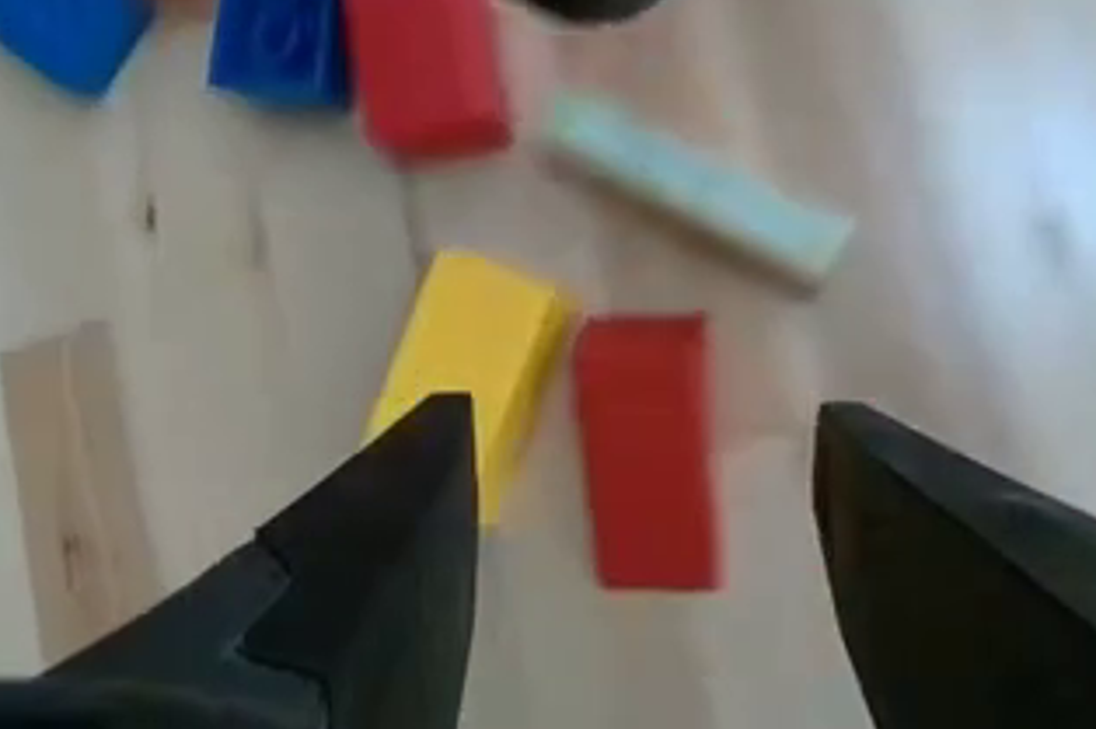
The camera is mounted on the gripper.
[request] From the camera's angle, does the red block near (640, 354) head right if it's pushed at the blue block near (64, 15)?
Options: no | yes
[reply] no
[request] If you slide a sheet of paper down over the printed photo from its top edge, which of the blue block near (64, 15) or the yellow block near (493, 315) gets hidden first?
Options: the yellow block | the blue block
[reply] the blue block
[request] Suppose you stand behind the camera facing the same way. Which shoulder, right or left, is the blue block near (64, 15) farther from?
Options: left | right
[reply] right
